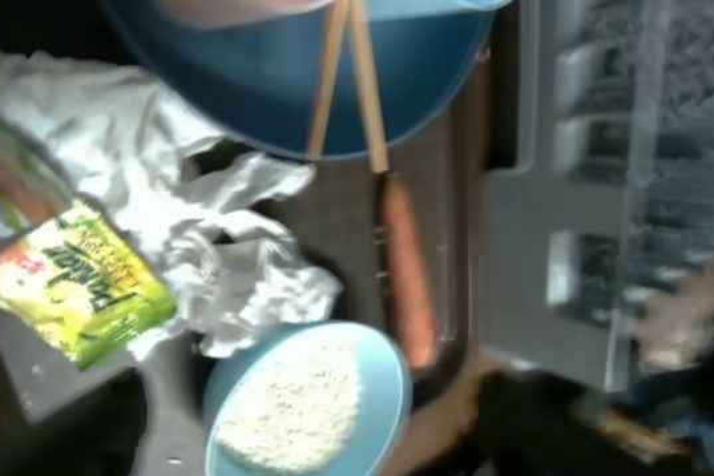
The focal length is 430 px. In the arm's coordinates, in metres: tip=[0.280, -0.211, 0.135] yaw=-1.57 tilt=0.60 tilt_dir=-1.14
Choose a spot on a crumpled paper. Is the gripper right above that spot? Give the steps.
Crumpled paper: pixel (216, 253)
Spot straight below the gripper: (168, 262)
Error right in the image ~ 0.020 m
Error up in the image ~ 0.003 m
Image right, in the arm's axes = (cos(yaw), sin(yaw)) = (cos(-1.57), sin(-1.57)) = (0.001, -1.000)
Image up, in the arm's axes = (-sin(yaw), cos(yaw)) = (1.000, 0.001)
Move = error right * image right + error up * image up = 0.020 * (0.001, -1.000) + 0.003 * (1.000, 0.001) = (0.003, -0.020) m
Target = tip + move = (0.280, -0.211) + (0.003, -0.020) = (0.283, -0.231) m
Distance to move = sqrt(0.003**2 + (-0.020)**2) = 0.02022 m
Lined up (within 0.02 m)? 0.02022 >= 0.02, so no
